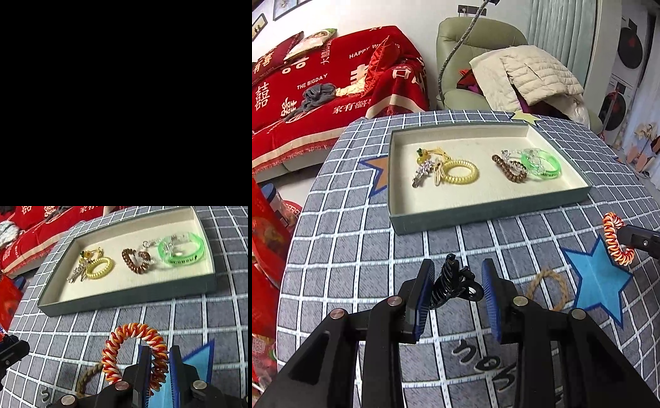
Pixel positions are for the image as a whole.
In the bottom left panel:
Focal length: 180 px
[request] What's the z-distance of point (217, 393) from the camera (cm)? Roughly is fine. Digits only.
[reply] 7
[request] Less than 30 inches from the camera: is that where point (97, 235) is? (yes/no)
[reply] Yes
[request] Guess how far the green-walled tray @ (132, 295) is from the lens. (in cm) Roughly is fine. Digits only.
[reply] 22
